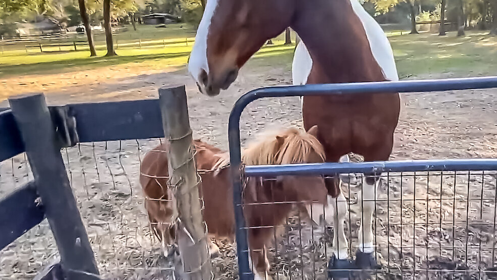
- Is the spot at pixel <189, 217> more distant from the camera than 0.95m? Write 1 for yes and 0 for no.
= 1
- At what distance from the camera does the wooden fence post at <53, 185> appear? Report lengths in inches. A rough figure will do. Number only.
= 74
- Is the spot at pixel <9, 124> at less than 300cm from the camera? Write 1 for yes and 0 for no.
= 1
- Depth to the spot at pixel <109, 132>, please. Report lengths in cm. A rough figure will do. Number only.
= 188
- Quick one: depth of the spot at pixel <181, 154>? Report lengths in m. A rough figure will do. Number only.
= 1.90
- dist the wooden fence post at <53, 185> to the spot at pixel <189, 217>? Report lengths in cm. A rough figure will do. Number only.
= 64
